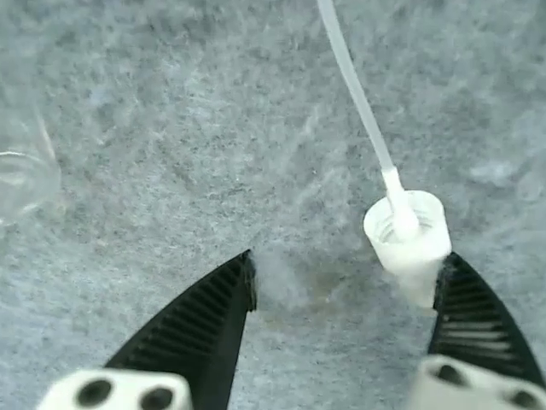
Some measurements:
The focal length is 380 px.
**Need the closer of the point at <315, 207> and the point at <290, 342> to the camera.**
The point at <315, 207>, it seems.

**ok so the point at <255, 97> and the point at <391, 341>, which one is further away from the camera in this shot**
The point at <391, 341> is the more distant one.

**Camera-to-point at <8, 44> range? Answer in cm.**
About 10.9 cm.

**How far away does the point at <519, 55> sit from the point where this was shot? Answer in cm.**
About 9.2 cm from the camera.

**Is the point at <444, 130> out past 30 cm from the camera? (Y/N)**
N.

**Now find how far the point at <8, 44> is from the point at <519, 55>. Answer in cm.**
Roughly 13.6 cm in a straight line.

